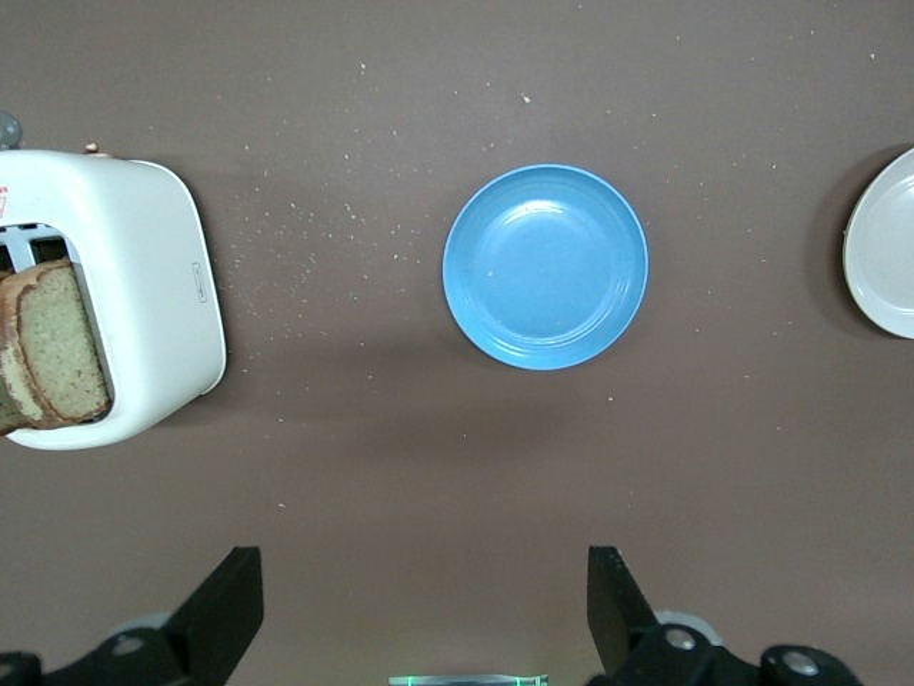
Prompt: With respect to the blue plate at 544,266, is the bread on the right or the left as seen in the photo?
Response: left

Prompt: which way vertically in the image should the gripper go to back away from the blue plate at 544,266, down or up?
Response: down

Prompt: Does the gripper undershoot the bread with its fingertips when it advances 10 cm in its pointing direction? Return a boolean.
Response: True

